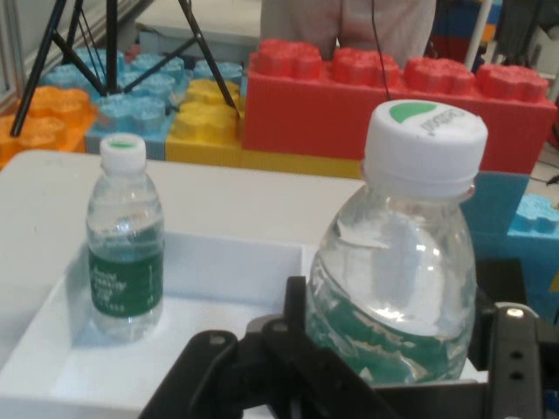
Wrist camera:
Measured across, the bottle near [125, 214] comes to 5.7 cm.
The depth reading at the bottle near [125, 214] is 40.1 cm.
